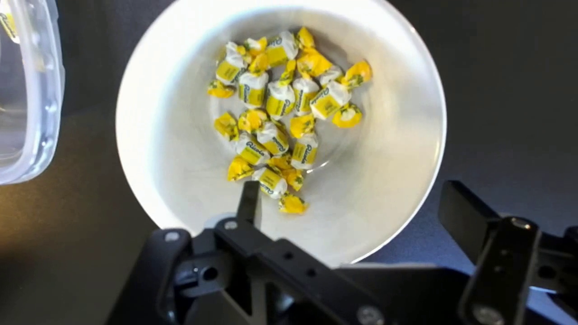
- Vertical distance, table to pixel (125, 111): 7.5 cm
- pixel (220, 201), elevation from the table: 4.5 cm
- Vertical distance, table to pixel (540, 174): 0.0 cm
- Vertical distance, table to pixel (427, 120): 7.2 cm
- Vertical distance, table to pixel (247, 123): 2.8 cm
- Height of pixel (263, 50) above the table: 2.7 cm
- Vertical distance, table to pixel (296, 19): 2.8 cm
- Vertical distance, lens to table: 22.9 cm
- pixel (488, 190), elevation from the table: 0.0 cm
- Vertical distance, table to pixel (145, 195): 7.8 cm
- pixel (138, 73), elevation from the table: 7.2 cm
